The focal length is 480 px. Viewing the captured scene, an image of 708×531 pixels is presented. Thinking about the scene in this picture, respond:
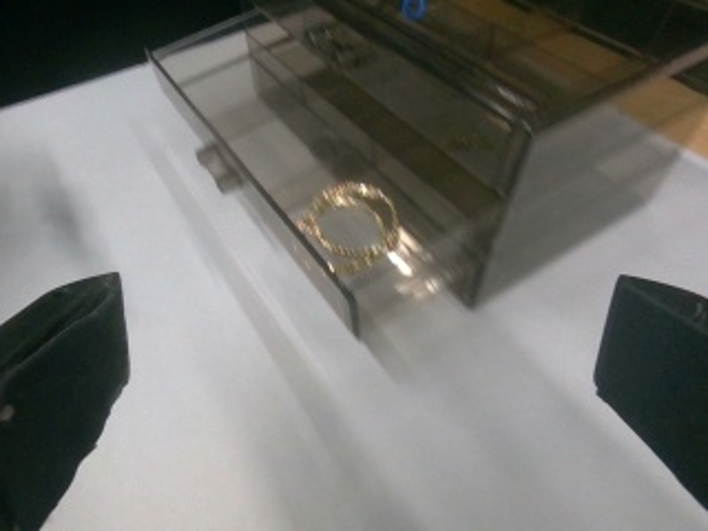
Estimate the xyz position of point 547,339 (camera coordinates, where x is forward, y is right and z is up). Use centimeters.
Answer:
(23.2, 9.0, -3.5)

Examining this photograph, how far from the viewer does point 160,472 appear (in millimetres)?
192

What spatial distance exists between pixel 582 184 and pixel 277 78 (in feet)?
0.634

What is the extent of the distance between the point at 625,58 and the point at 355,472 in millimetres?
230

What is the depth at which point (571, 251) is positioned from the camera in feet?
0.872

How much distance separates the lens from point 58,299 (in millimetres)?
71

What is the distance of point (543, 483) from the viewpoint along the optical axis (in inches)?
7.60

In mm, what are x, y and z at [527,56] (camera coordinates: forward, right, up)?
(260, 91, 110)

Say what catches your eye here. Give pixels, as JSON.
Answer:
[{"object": "gold bracelet", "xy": [352, 224]}]

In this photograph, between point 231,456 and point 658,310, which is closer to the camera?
point 658,310

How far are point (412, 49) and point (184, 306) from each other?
0.531ft

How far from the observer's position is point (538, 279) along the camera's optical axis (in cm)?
25.4

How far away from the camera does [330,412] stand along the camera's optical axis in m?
0.209

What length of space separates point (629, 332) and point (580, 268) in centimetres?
18.5

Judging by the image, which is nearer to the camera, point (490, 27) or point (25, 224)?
point (490, 27)

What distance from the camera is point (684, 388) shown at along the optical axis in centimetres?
7.8

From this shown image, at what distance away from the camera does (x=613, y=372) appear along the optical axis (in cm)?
9.1

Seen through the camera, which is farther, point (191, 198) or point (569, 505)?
point (191, 198)
